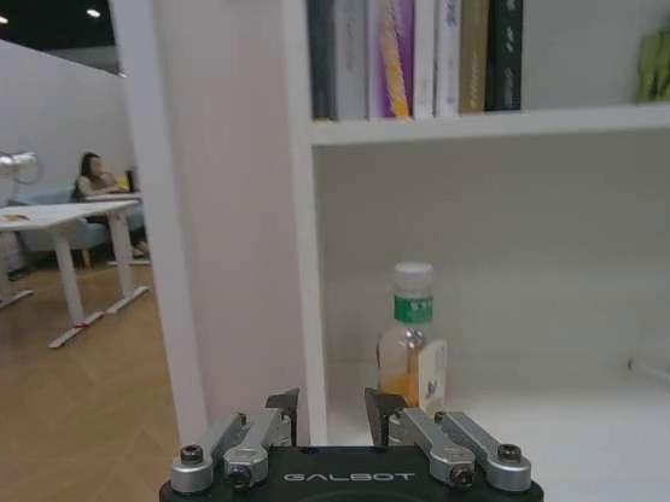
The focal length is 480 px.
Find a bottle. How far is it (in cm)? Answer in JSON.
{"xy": [400, 344], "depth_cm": 49.1}
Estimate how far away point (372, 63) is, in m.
0.452
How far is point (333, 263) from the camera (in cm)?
69.1
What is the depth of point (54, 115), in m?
5.173
